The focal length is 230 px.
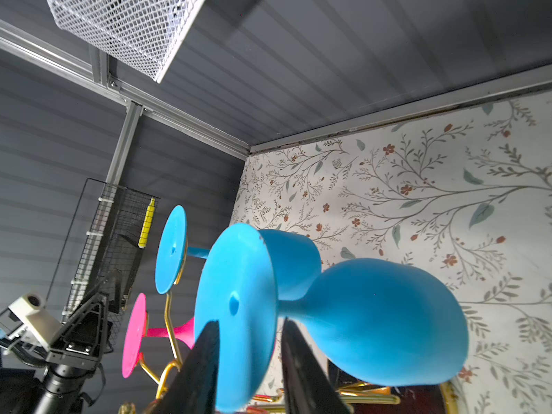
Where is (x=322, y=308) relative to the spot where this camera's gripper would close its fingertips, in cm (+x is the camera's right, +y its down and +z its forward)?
(3.5, 0.4, 3.9)

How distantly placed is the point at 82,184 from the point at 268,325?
72.4 centimetres

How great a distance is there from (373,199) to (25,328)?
0.56m

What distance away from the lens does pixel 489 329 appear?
0.895 feet

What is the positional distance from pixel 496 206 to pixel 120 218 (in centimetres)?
76.3

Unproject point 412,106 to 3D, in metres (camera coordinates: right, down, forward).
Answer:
(0.224, -0.156, 0.409)

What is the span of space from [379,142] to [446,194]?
5.40 inches

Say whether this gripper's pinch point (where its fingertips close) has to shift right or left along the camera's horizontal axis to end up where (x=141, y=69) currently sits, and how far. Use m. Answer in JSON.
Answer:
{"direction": "left", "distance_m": 0.152}

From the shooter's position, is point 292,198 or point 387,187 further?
point 292,198

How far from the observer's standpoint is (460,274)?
0.30m

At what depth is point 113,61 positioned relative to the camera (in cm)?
49.7

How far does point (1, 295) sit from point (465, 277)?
0.91 m

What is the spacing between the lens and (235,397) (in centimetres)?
8.8

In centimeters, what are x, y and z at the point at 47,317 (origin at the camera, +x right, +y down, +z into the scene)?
(-34.8, 15.7, 31.9)

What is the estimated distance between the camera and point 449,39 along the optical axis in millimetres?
299

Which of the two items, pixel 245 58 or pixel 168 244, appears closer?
pixel 168 244

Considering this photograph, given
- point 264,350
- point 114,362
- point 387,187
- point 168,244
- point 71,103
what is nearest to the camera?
point 264,350

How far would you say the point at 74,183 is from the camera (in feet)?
1.85

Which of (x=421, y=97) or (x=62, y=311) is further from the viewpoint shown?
(x=62, y=311)

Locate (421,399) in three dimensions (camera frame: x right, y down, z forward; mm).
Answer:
(162, 203, 284)

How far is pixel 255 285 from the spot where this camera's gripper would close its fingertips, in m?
0.02

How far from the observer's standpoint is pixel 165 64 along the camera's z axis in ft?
0.79

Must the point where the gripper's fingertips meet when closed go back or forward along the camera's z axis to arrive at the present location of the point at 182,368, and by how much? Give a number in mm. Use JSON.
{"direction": "back", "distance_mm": 28}

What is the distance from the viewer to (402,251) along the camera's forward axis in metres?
0.35

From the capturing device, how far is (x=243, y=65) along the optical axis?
42.1 centimetres

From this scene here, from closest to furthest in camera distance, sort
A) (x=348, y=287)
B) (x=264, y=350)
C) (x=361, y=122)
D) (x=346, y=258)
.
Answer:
1. (x=264, y=350)
2. (x=348, y=287)
3. (x=346, y=258)
4. (x=361, y=122)

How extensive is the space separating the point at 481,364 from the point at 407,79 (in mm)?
351
